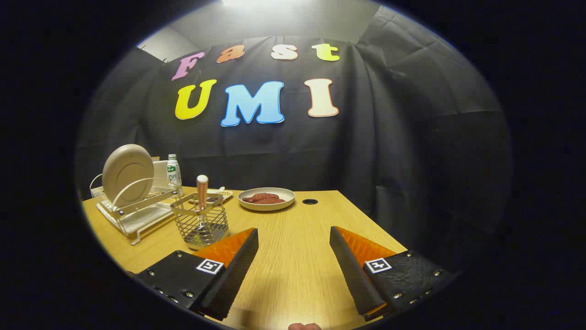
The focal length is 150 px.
how far away is the table located at <293, 256> from the camera in this shot
A) 0.338 m
B) 0.196 m
B
What's the length of the vector from the surface at <323, 184> to the surface at <355, 155>?
A) 0.872 m
B) 0.238 m
C) 0.455 m
D) 0.124 m
B
what depth is the spoon located at <202, 195> at
A) 0.097 m
B) 0.171 m
C) 0.301 m
D) 0.055 m
B
depth from camera for the surface at <323, 184>
A) 0.236 m
B) 0.132 m
C) 0.755 m
D) 0.422 m
C
i need the depth for the surface at <281, 181>
A) 0.745 m
B) 1.175 m
A
Of the surface at <355, 152> and the surface at <409, 189>, which one is farther from the camera?
A) the surface at <409, 189>
B) the surface at <355, 152>
B
